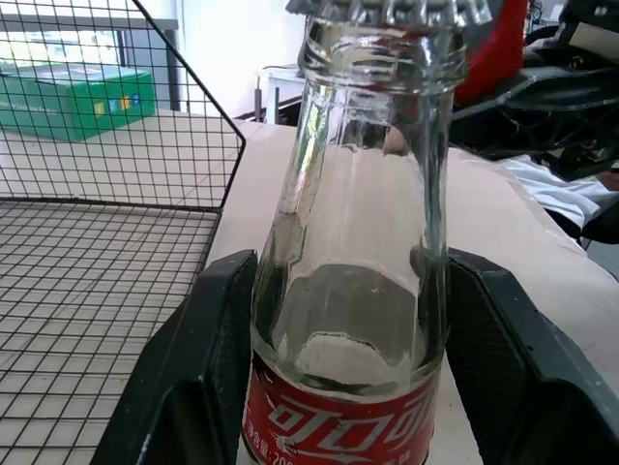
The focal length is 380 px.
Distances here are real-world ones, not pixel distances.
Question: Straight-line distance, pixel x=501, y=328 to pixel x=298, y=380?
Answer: 3.9 centimetres

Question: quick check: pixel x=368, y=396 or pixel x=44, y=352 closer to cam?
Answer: pixel x=368, y=396

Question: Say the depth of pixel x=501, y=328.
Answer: 6.5 centimetres

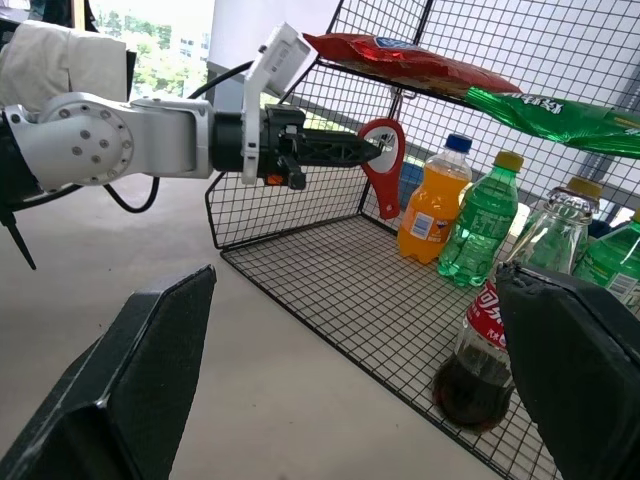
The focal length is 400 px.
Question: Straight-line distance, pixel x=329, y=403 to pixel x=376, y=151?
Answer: 21.4 centimetres

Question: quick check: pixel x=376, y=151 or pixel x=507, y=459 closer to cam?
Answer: pixel x=507, y=459

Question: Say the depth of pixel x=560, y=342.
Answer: 7.2 centimetres

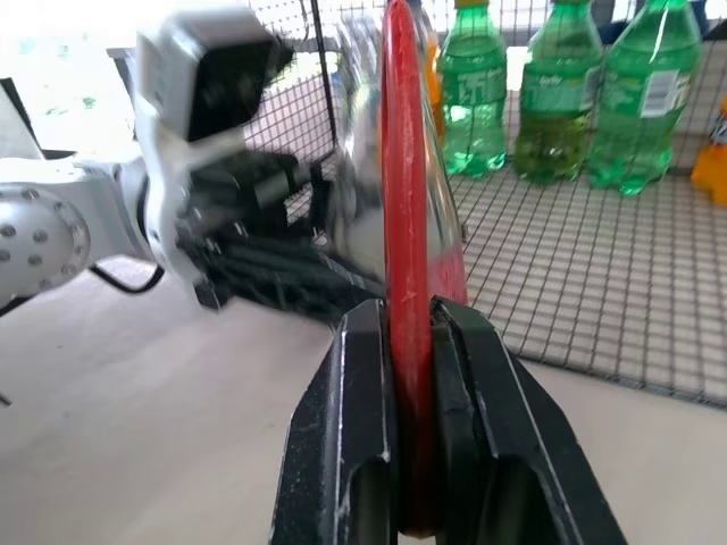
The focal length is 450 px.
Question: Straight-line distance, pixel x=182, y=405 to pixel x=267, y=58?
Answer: 19.2 centimetres

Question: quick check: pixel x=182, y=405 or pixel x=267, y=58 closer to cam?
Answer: pixel x=267, y=58

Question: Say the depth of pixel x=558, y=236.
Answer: 33.4 centimetres

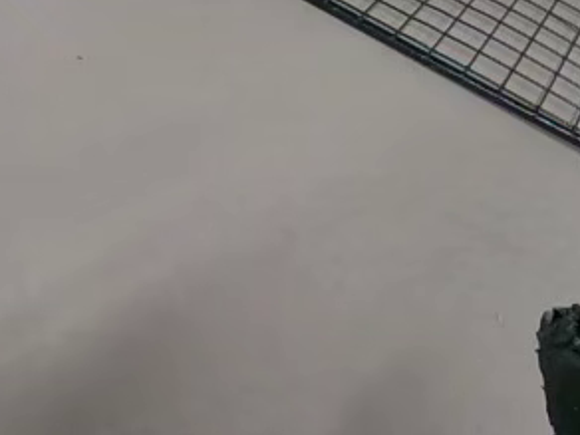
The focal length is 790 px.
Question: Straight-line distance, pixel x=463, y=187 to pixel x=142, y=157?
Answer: 8.5 centimetres

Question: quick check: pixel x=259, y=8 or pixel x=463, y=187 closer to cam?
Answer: pixel x=463, y=187

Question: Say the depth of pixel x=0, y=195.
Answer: 15.7 centimetres

